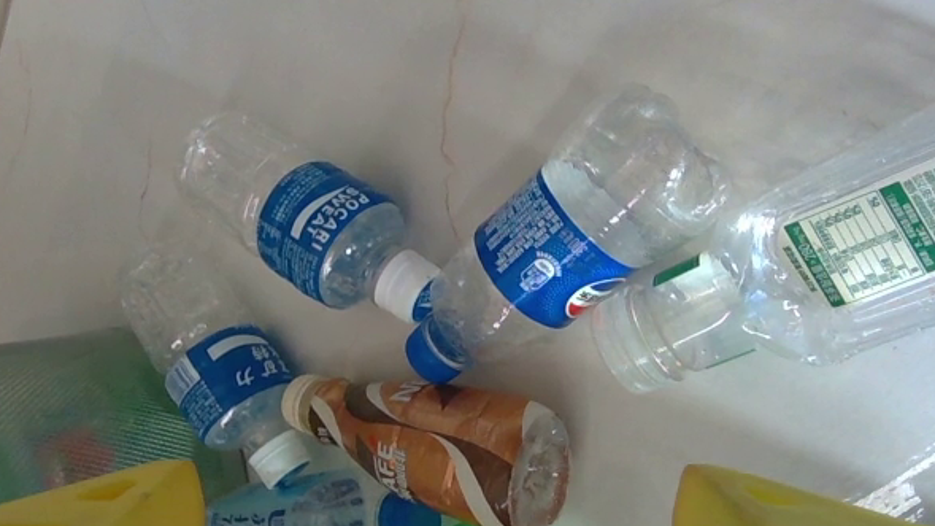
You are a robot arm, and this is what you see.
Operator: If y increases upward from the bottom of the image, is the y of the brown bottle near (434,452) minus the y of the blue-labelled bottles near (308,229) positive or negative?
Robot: Negative.
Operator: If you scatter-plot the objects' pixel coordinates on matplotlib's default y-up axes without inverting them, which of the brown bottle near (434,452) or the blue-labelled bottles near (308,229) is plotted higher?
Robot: The brown bottle.
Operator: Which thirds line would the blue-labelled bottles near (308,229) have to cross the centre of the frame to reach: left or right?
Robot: Right.
